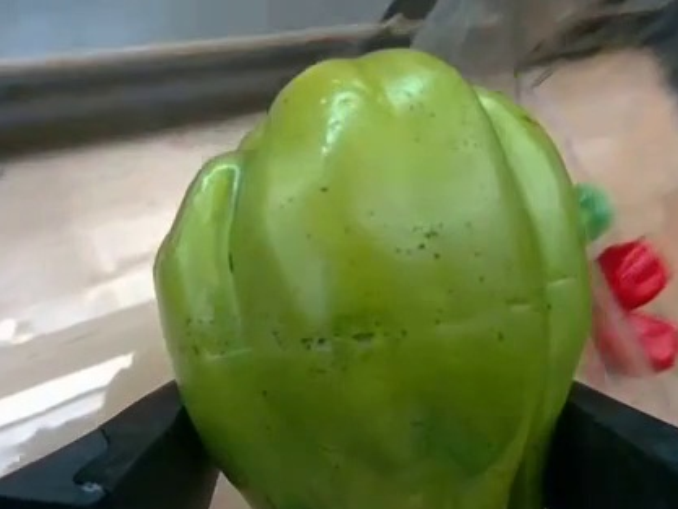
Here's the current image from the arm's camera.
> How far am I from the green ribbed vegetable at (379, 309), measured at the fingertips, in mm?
43
